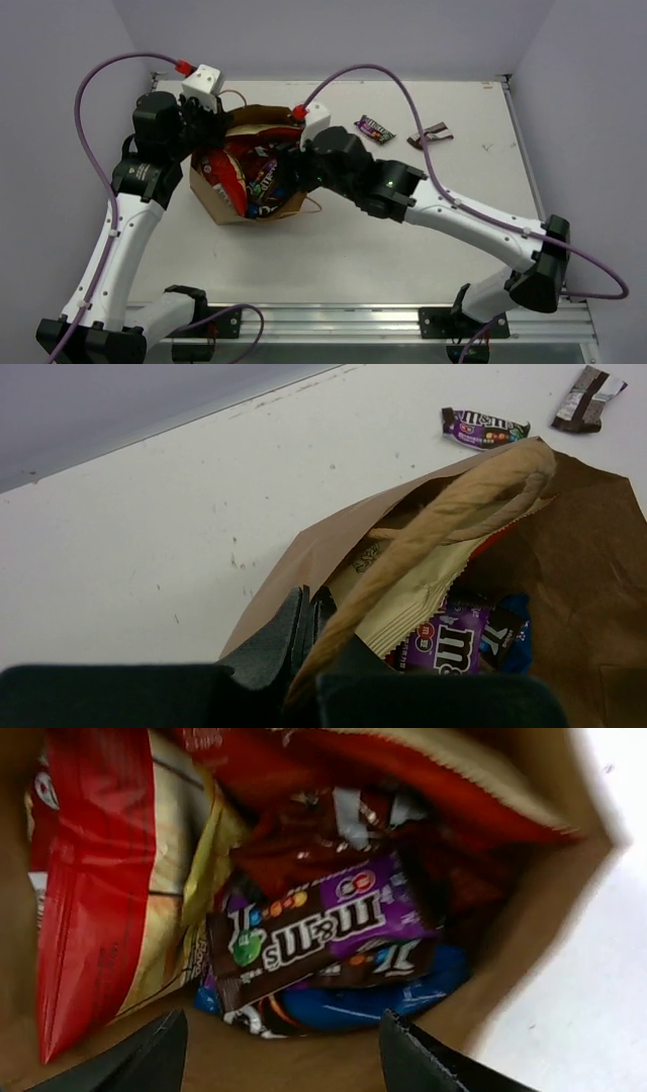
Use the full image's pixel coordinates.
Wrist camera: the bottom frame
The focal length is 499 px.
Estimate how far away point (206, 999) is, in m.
0.293
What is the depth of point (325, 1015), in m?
0.256
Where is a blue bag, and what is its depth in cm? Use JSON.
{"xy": [356, 996], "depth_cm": 25.2}
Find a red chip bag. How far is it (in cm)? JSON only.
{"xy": [98, 857], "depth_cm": 20.9}
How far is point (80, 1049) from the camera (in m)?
0.222
